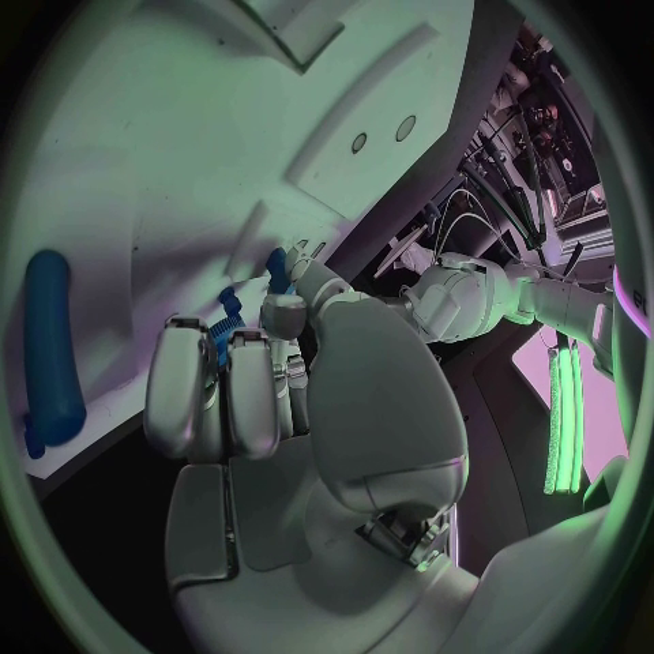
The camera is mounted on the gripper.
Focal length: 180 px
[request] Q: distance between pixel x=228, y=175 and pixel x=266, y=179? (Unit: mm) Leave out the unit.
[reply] 22
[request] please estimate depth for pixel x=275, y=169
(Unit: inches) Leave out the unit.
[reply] 3.1
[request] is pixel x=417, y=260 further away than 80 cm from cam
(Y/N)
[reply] Y
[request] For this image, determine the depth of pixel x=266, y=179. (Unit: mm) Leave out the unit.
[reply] 79
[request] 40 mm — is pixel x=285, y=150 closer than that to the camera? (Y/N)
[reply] N
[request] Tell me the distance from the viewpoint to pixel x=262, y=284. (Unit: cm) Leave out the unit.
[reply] 16.8
